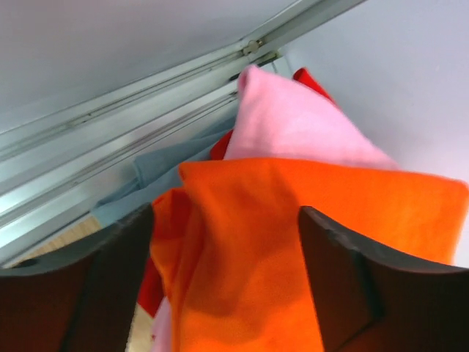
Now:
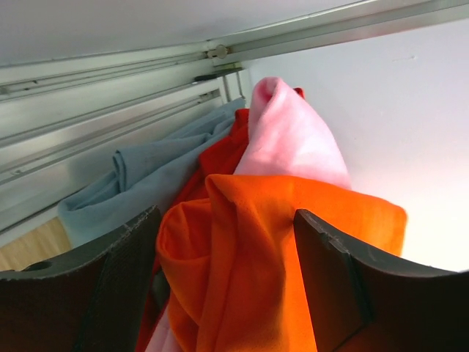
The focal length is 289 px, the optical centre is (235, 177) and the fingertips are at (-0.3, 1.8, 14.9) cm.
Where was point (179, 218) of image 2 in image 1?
[165, 204]
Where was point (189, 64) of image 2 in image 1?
[224, 66]
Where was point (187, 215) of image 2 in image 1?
[172, 201]
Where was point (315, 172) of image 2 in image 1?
[309, 150]
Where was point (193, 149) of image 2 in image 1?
[209, 146]
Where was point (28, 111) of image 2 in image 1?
[84, 136]
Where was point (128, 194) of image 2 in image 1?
[140, 192]
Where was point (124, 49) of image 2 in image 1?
[154, 71]
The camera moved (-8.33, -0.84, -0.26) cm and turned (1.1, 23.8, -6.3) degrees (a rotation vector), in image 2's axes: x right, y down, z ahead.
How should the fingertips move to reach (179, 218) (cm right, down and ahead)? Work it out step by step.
In image 1: (165, 204)
Lens distortion: small
Corrected for the turn = (165, 204) rotated by (-1.1, -23.8, 6.3) degrees = (10, 199)
Disparity in x = 10 - 179 = -169 px
Pixels from centre = 10 - 235 = -225 px
Depth = (focal length * move right - pixels from centre * move ahead) / disparity = (289 * (-8.33) - (-225) * (-0.26)) / (-169) = (-2407.37 - 58.5) / (-169) = -2465.87 / (-169) = 14.6 cm
Right of the camera = (x - centre x) * depth / focal length = (179 - 235) * 14.6 / 289 = -2.8 cm
Down from the camera = (y - centre y) * depth / focal length = (218 - 177) * 14.6 / 289 = 2.1 cm
Offset = (right, down, depth) - fingertips = (-2.8, 2.1, 14.6) - (-0.3, 1.8, 14.9) = (-2.5, 0.3, -0.3) cm
Is that point where the fingertips would close? maybe
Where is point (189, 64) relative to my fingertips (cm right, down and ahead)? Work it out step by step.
In image 1: (224, 66)
Lens distortion: small
Corrected for the turn = (224, 66) rotated by (-1.1, -23.8, 6.3) degrees = (109, 54)
Disparity in x = 109 - 189 = -80 px
Pixels from centre = 109 - 235 = -126 px
Depth = (focal length * move right - pixels from centre * move ahead) / disparity = (289 * (-8.33) - (-126) * (-0.26)) / (-80) = (-2407.37 - 32.76) / (-80) = -2440.13 / (-80) = 30.5 cm
Right of the camera ≈ -4.9 cm
Down from the camera ≈ -12.1 cm
Offset = (right, down, depth) - fingertips = (-4.9, -12.1, 30.5) - (-0.3, 1.8, 14.9) = (-4.6, -13.9, 15.6) cm
Is that point where the fingertips would close? no
